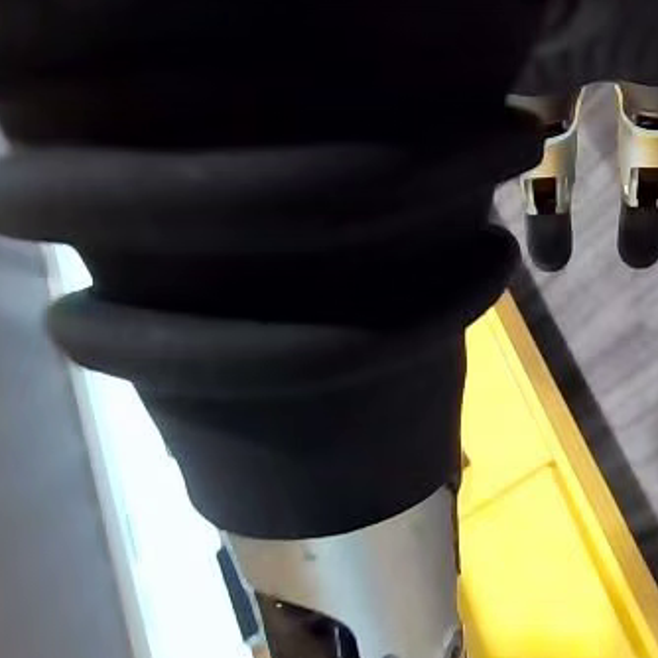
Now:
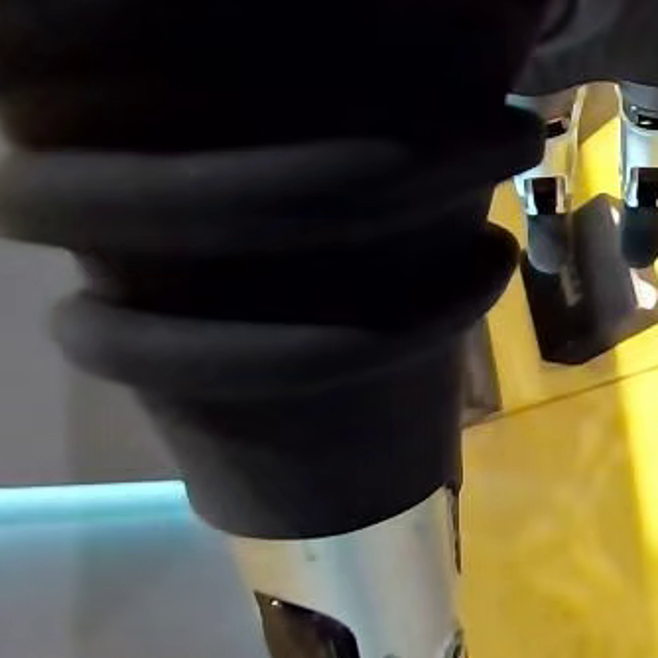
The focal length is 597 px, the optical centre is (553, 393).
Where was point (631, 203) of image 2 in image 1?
on the gripper
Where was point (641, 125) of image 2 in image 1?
on the gripper
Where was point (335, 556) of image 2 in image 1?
on the gripper
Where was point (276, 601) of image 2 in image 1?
on the gripper
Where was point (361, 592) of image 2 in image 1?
on the gripper
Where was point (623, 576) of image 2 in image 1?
out of view
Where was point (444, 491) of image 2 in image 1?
on the gripper
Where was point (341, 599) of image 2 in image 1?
on the gripper
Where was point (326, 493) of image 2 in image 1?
on the gripper
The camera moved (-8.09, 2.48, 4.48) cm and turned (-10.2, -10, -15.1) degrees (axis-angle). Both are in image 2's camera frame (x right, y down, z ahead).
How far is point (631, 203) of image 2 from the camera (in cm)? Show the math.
Same point in image 1: it moves with the camera, so can't triangulate
Estimated depth: about 17.8 cm
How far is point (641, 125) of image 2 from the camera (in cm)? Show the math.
Same point in image 1: it moves with the camera, so can't triangulate
Estimated depth: about 14.7 cm
